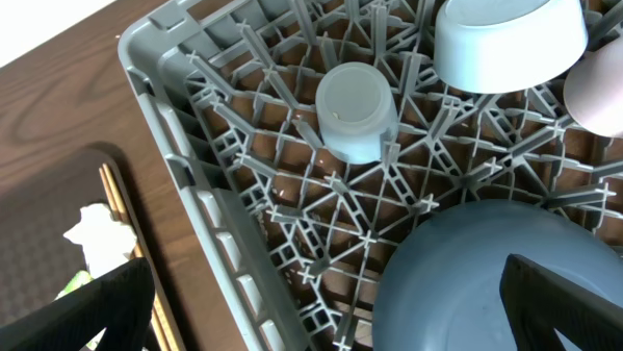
Could you work out how far sideways the hand needs to shift to line up with the white tissue near <105, 236>?
A. right by 24.2 centimeters B. left by 24.2 centimeters
B
Relative to the gripper's current aim, how far over and up or down is the white bowl near <512, 31>?
A. right by 12.6 centimeters, down by 5.7 centimeters B. right by 12.6 centimeters, up by 5.7 centimeters C. left by 12.6 centimeters, down by 5.7 centimeters D. left by 12.6 centimeters, up by 5.7 centimeters
B
Given the gripper's current pointing direction, how far ahead of the fingertips is the white tissue near <105, 236>?
A. 13.9 centimeters B. 21.9 centimeters
B
